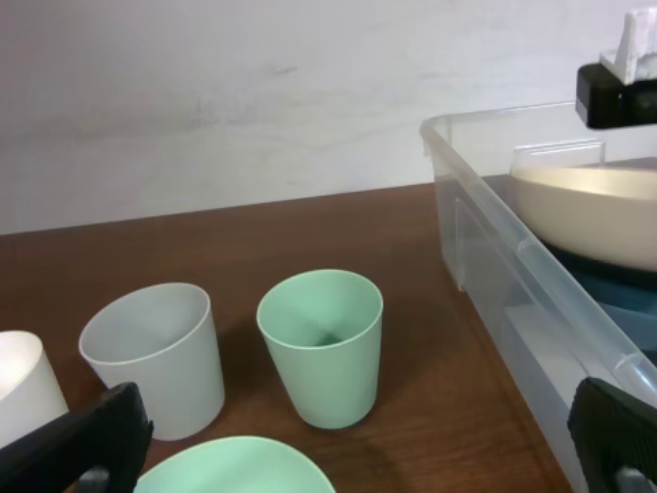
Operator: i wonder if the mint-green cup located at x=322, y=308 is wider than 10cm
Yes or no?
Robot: No.
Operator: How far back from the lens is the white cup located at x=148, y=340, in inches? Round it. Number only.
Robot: 12
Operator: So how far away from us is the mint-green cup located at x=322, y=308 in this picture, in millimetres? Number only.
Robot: 314
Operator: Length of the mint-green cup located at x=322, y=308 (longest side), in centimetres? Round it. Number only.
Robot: 10
